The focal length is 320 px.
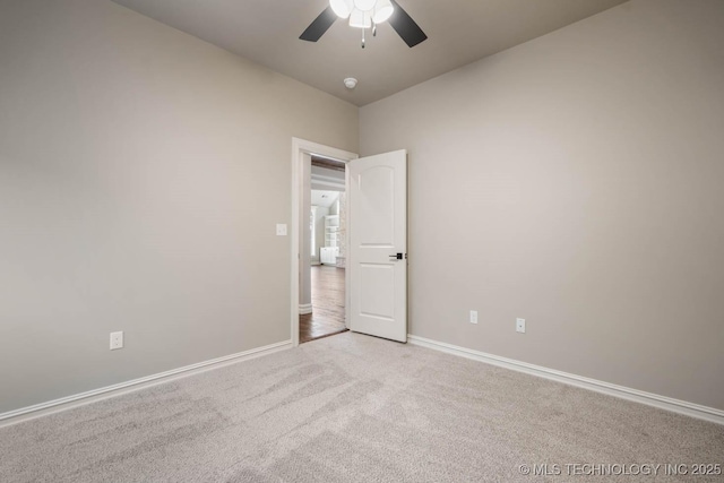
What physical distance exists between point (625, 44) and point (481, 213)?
1.54 meters

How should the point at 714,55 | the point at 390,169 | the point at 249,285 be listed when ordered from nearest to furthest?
the point at 714,55 < the point at 249,285 < the point at 390,169

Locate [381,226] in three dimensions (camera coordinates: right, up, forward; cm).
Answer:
(23, 17, 364)

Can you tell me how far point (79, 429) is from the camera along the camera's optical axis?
6.16ft

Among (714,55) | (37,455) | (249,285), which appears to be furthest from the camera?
(249,285)

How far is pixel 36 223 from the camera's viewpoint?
2.00 metres

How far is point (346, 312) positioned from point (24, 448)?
282 cm

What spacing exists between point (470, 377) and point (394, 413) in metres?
0.89

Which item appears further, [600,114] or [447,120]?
[447,120]

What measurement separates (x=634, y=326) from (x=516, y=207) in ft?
3.91

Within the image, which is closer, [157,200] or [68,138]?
[68,138]

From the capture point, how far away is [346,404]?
2.16 meters

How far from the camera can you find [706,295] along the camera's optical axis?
6.59ft

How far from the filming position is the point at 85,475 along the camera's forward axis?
151 cm

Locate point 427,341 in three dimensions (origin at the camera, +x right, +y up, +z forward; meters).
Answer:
(0.69, -1.06, 3.39)

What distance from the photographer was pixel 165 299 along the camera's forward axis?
2.52 m

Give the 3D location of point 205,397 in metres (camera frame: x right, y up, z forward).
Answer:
(-1.12, -1.11, 2.27)

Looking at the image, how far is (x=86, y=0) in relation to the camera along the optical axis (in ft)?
7.08

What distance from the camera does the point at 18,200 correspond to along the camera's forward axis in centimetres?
194

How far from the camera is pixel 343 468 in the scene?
5.10 feet

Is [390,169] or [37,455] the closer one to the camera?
[37,455]

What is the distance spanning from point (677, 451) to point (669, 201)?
1491mm

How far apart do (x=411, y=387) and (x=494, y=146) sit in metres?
2.21
